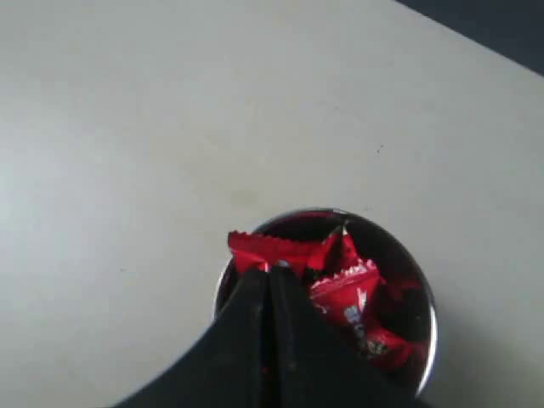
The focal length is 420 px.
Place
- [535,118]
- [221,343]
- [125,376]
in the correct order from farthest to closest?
1. [535,118]
2. [125,376]
3. [221,343]

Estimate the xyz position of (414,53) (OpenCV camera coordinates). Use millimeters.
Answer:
(87, -81, 257)

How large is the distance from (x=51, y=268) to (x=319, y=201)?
13.7cm

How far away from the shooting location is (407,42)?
0.855 ft

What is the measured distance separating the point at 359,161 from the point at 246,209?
67mm

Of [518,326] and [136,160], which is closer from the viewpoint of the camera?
[518,326]

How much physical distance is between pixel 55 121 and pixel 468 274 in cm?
23.3

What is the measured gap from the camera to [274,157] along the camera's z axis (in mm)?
230

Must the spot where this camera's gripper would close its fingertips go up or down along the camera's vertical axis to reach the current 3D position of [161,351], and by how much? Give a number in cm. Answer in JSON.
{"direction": "down", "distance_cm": 4.3}

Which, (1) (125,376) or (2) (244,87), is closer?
(1) (125,376)

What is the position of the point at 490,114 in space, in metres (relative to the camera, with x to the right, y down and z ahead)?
(0.125, -0.041, 0.241)

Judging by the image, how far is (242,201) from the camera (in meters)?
0.22

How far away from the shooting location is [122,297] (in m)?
0.20

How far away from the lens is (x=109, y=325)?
0.20 metres

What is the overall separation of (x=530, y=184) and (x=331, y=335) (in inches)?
7.52

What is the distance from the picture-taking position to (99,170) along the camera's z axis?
22.6 centimetres

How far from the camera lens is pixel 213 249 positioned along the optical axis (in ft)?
0.69

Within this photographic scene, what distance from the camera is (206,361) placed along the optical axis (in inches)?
2.81

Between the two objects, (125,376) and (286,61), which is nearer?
(125,376)

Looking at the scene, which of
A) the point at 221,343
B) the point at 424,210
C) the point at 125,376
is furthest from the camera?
the point at 424,210

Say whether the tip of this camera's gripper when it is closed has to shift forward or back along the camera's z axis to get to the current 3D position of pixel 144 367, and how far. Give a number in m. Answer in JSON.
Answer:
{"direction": "forward", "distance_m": 0.068}

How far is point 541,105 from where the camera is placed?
0.24 metres

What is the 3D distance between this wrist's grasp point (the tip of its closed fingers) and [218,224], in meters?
0.10

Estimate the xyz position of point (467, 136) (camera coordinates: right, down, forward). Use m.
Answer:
(0.110, -0.028, 0.235)

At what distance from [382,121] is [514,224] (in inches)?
3.39

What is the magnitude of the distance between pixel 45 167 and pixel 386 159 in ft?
0.60

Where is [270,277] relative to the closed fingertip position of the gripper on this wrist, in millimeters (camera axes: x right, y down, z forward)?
(0, -9, -13)
